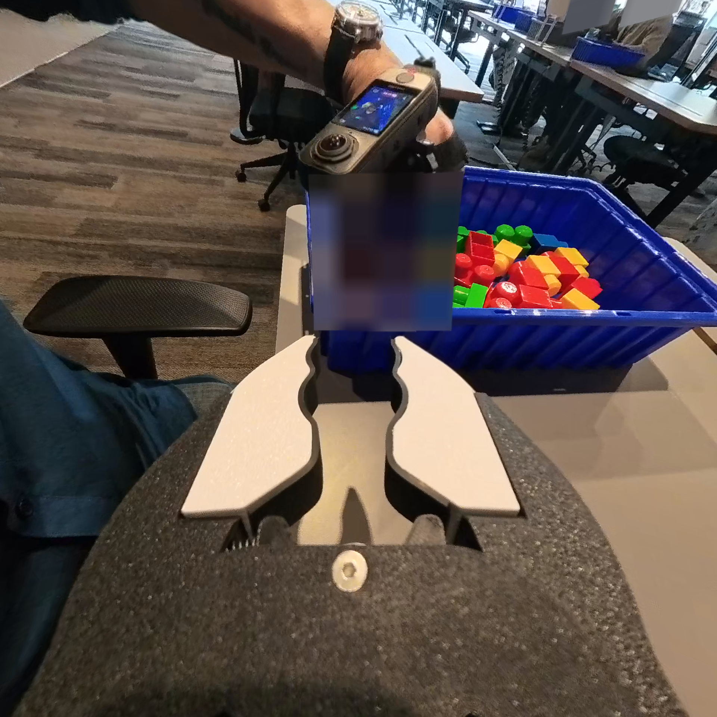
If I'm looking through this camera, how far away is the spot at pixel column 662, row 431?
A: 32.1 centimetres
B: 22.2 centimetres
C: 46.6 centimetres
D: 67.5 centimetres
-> A
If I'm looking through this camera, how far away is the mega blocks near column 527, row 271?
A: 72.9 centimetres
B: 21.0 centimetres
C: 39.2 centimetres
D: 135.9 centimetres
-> C
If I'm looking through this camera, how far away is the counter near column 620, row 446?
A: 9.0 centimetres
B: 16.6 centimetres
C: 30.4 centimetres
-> C
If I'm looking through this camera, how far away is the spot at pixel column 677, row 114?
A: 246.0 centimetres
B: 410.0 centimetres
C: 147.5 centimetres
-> C
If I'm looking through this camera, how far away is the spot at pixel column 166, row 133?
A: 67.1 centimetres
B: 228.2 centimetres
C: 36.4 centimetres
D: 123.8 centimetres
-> B
